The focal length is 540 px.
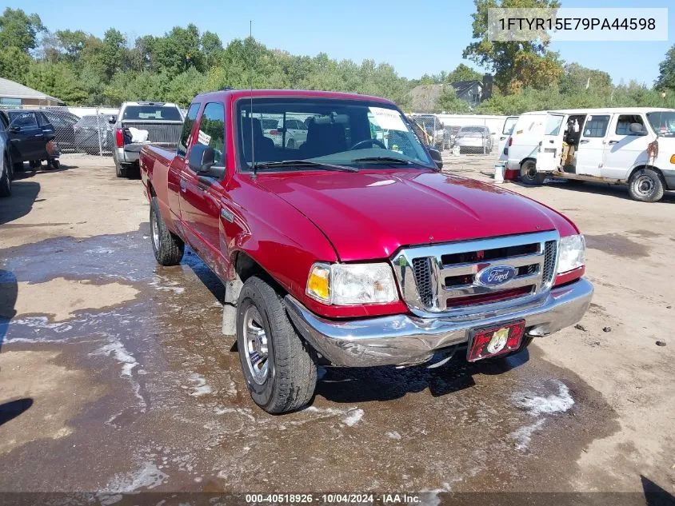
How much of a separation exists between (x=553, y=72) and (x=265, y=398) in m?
56.9

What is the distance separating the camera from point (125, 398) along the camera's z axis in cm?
343

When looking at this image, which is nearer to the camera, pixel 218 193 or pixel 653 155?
pixel 218 193

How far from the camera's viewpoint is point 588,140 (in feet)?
41.3

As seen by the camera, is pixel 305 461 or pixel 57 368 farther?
pixel 57 368

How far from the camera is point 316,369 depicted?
9.98 feet

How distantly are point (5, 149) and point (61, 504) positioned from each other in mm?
10395

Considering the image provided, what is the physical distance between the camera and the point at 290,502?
254 cm

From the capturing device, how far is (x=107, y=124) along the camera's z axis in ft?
67.6

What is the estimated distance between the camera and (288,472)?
274cm

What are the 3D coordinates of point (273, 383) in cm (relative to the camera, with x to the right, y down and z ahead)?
(-36, 73, 306)

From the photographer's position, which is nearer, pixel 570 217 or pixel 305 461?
pixel 305 461

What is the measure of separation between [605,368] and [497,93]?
52323mm

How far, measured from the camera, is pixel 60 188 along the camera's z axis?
40.9 feet

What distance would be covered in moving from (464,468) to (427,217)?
4.34 ft

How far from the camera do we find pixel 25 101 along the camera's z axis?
44.7 m

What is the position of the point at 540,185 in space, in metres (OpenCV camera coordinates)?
(5.32, -1.76, 14.25)

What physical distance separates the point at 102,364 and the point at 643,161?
457 inches

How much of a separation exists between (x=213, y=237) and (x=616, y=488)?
9.54ft

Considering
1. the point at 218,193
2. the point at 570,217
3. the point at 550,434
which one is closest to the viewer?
the point at 550,434

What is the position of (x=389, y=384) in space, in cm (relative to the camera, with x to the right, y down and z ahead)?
(35, 90, 371)

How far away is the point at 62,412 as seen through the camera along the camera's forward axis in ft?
10.7

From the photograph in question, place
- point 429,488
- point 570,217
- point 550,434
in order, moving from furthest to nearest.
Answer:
point 570,217
point 550,434
point 429,488
